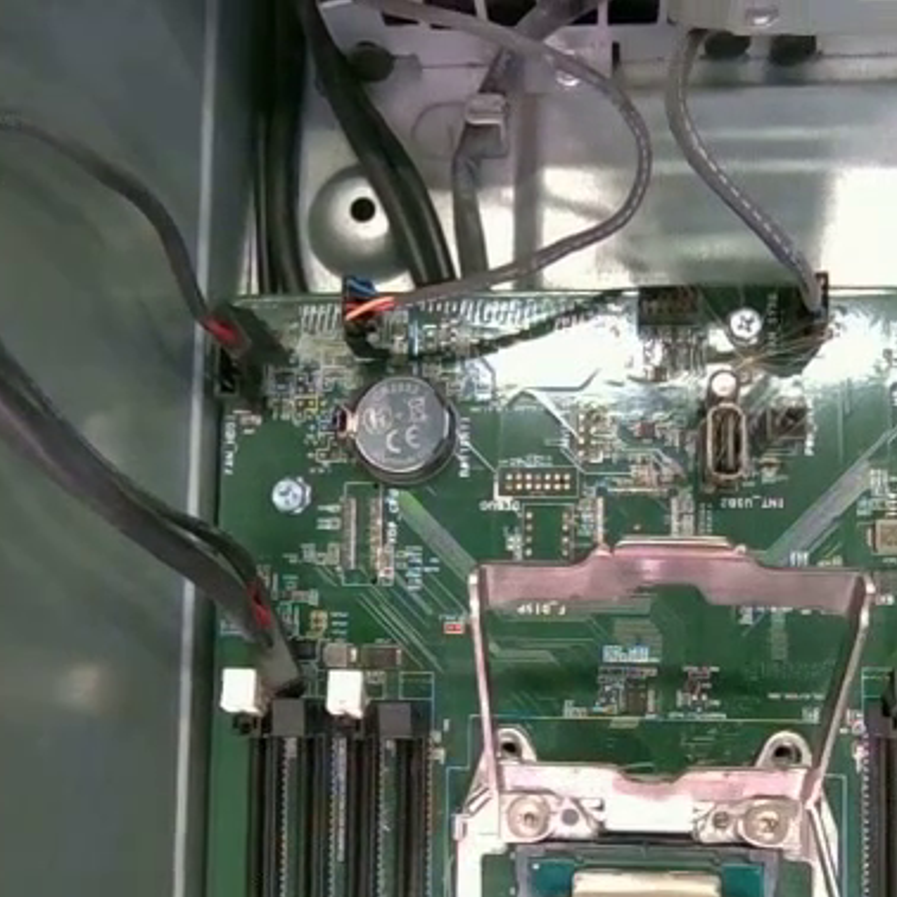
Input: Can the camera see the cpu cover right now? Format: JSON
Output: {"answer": true}
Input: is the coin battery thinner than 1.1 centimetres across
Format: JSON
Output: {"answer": false}
